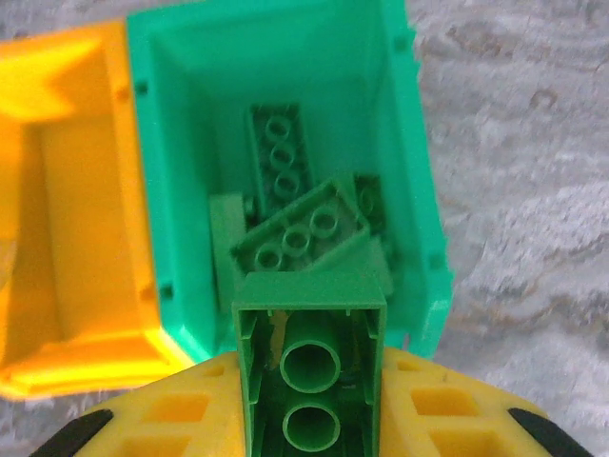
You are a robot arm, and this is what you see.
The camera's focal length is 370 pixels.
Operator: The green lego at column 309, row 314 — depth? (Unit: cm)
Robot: 8.5 cm
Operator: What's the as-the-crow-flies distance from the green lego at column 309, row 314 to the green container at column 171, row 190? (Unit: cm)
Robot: 10.5 cm
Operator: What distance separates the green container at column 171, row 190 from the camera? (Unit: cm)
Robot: 16.3 cm
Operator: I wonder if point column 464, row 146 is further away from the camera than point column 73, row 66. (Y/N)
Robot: Y
